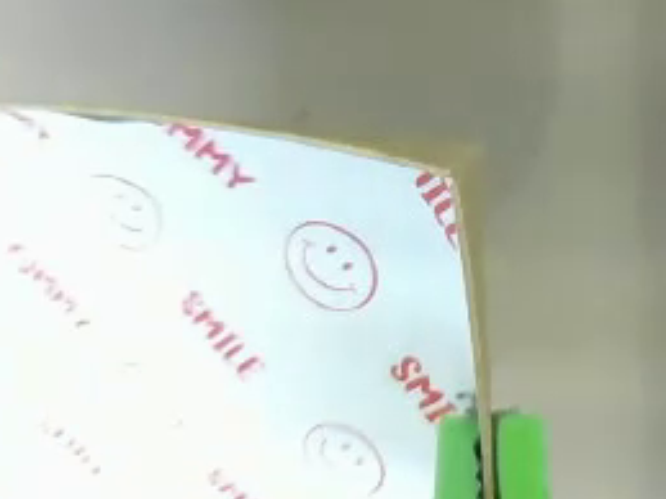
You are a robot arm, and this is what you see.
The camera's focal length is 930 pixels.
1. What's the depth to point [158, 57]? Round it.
about 0.31 m
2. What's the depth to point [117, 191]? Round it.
about 0.15 m
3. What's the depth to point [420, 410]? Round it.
about 0.15 m
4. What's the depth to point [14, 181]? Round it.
about 0.16 m
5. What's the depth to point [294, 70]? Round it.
about 0.30 m
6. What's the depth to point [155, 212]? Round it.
about 0.15 m
